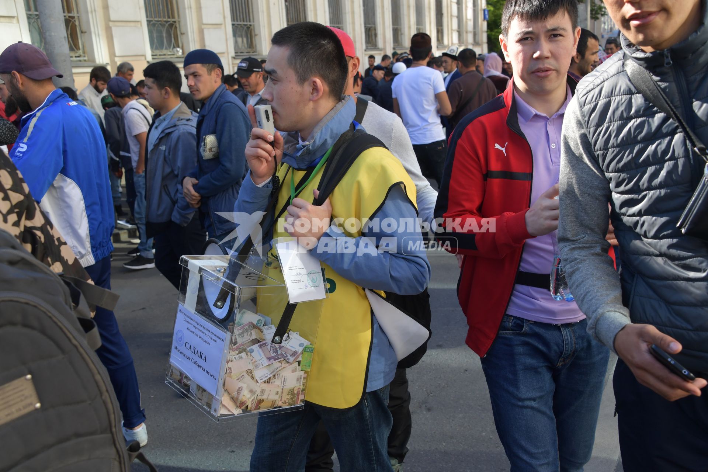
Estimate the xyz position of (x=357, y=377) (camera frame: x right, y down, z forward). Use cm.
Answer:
(1, 45, 195)

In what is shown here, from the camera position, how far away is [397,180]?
6.29ft

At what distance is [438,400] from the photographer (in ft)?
12.3

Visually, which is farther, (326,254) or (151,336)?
(151,336)

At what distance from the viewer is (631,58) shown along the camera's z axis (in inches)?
58.2

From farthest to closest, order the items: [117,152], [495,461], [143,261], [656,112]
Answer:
1. [117,152]
2. [143,261]
3. [495,461]
4. [656,112]

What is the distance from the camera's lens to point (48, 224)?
6.98 ft

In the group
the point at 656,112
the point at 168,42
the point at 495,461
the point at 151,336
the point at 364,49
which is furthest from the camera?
the point at 364,49

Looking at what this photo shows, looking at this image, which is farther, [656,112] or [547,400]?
[547,400]

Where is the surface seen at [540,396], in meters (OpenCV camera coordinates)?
(0.64, 0.55, 2.10)

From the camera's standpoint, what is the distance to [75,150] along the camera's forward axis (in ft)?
10.8

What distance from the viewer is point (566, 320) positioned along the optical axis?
2.09m

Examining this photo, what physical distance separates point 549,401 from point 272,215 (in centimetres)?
117

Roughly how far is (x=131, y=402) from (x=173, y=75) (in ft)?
7.59

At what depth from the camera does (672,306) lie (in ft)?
4.79

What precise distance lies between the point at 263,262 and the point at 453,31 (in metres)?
31.5

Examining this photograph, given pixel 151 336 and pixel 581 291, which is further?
pixel 151 336

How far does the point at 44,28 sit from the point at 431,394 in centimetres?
657

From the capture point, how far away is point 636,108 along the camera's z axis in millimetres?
1465

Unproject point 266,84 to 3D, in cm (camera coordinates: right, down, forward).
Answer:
(-29, -50, 204)

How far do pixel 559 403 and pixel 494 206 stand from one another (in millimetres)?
759

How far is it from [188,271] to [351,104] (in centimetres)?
78

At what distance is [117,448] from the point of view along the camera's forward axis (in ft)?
3.81
